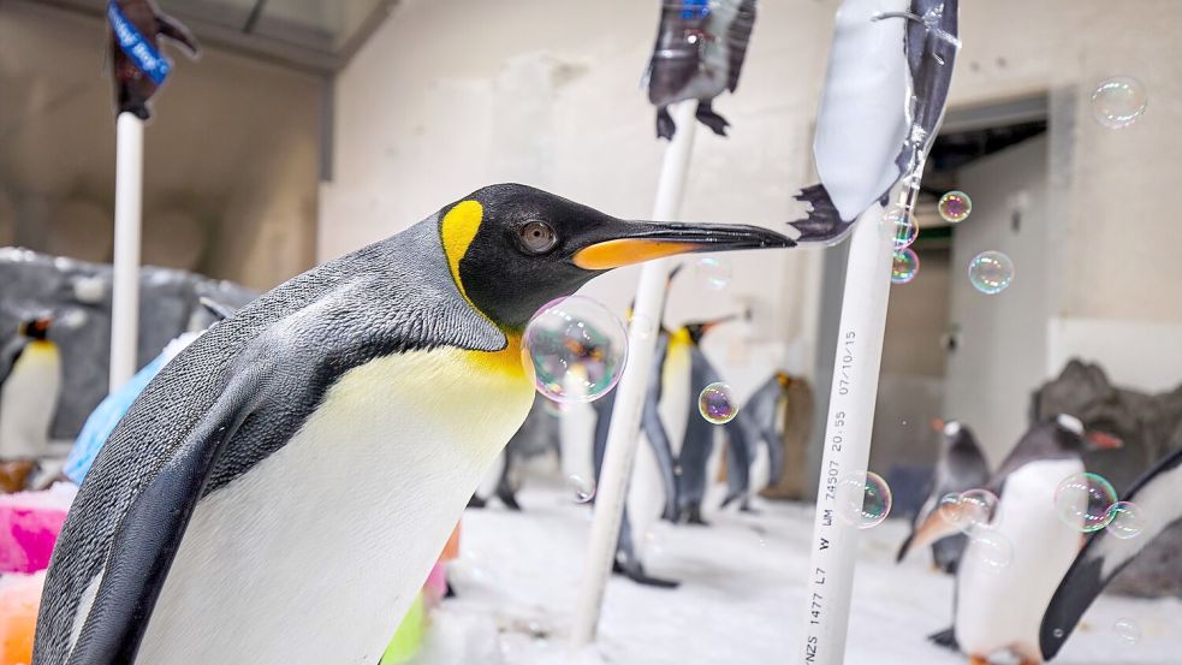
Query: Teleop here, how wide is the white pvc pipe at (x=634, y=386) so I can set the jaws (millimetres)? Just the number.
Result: 48
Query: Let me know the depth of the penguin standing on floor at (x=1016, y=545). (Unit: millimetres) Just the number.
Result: 2154
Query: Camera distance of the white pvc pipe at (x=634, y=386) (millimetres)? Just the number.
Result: 1968
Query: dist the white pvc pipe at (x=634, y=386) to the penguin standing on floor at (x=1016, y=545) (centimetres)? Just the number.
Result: 92.2
